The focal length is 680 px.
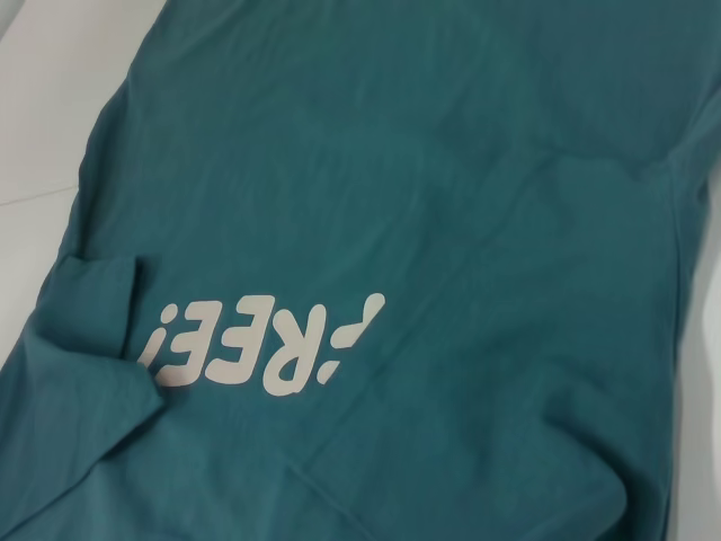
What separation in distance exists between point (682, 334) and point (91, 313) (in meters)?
0.37

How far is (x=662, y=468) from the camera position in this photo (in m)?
0.23

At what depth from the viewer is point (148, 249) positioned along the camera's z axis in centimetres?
48.2

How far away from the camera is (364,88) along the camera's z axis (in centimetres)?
44.8

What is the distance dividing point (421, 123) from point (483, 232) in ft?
0.33

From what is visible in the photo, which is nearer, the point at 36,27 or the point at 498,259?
the point at 498,259

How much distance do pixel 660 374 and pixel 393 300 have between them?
131 mm

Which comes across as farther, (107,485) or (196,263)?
(196,263)

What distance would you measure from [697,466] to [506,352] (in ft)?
0.27

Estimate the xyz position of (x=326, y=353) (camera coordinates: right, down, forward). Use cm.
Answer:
(-2.1, 4.1, 34.5)

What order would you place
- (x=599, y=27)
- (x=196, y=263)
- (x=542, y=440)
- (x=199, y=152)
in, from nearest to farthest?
(x=542, y=440) → (x=599, y=27) → (x=196, y=263) → (x=199, y=152)

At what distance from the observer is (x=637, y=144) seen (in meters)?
0.31

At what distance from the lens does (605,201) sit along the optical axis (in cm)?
30.0

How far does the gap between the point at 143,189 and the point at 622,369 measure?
0.39 m

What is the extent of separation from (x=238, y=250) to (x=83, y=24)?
534 millimetres

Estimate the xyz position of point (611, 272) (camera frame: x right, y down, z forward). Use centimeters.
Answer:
(10.0, 0.0, 28.0)

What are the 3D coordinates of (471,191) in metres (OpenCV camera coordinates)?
(0.054, -0.042, 0.350)

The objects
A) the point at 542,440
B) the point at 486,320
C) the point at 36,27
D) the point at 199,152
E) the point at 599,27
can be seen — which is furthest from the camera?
the point at 36,27

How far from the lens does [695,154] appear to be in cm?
28.1

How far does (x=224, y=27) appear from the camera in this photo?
0.60 metres

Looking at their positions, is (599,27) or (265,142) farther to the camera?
(265,142)

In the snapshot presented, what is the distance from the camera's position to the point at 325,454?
31.1cm

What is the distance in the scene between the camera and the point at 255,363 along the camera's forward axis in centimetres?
36.9
